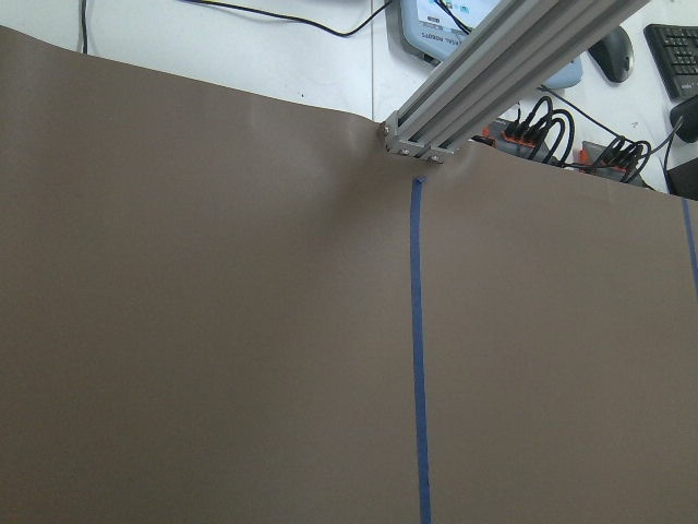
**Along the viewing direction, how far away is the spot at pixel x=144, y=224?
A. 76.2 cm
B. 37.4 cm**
B.

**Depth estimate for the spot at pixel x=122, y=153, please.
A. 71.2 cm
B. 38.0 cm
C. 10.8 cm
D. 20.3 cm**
B.

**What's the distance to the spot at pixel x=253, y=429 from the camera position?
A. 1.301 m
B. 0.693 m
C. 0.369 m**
C.

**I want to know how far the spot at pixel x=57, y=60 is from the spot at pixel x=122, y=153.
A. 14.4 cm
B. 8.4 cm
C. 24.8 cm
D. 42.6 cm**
B.

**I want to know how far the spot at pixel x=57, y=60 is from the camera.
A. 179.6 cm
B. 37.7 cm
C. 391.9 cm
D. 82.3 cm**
B.

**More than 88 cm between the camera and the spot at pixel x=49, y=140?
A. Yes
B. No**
B.

